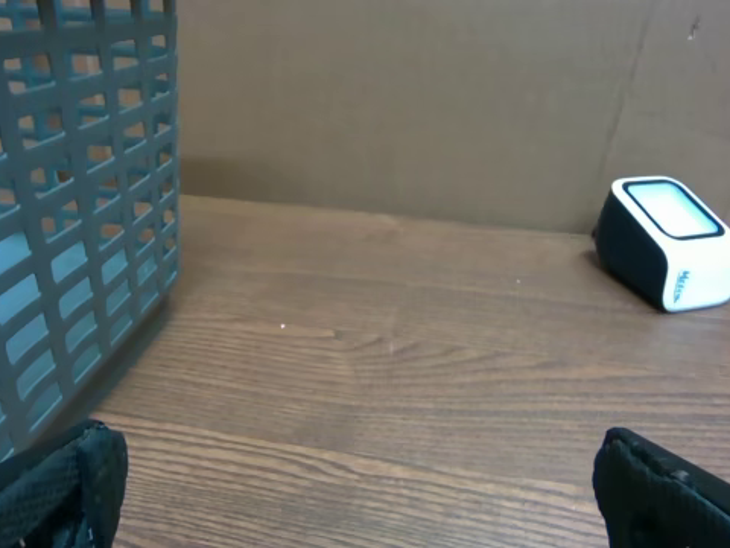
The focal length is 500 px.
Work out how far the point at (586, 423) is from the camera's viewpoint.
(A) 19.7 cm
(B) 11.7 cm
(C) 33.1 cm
(C) 33.1 cm
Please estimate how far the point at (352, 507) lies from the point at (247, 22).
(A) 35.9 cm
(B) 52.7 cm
(B) 52.7 cm
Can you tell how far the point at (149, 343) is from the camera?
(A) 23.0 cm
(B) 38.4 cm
(B) 38.4 cm
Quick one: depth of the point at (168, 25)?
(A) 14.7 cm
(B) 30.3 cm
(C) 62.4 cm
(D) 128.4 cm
(B) 30.3 cm
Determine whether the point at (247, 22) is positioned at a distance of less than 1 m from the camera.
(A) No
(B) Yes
(B) Yes
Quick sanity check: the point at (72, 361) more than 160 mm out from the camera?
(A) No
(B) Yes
(B) Yes
